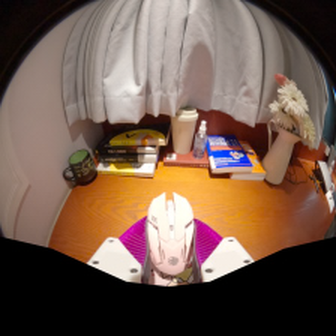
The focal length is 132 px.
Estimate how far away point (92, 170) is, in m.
0.389
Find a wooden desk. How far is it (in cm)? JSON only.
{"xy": [225, 203], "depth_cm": 34.1}
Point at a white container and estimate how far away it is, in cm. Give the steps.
Pixel: (185, 131)
Endpoints: (173, 131), (194, 131)
Size in pixels = 194 - 173 = 21 px
Real size ≈ 6.8 cm
Depth = focal length * real size / size in pixels = 132 * 6.8 / 21 = 42.7 cm
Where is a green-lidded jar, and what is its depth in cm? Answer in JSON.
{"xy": [80, 165], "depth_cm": 34.2}
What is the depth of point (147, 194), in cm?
37.3
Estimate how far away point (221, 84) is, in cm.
37.9
